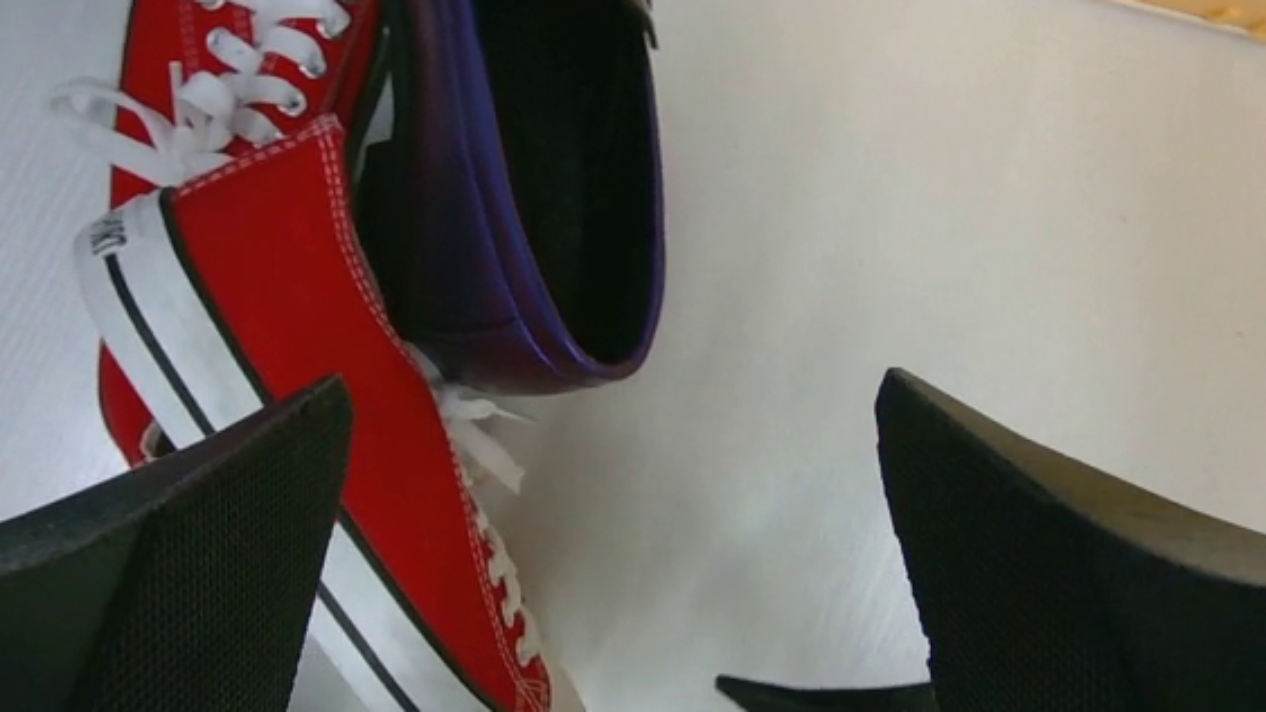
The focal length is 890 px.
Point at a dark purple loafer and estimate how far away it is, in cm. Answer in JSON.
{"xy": [510, 203], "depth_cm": 25.2}
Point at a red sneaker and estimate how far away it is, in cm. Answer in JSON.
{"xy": [230, 294], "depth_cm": 23.1}
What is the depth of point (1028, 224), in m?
0.425
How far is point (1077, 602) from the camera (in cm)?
8.3
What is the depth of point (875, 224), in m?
0.405
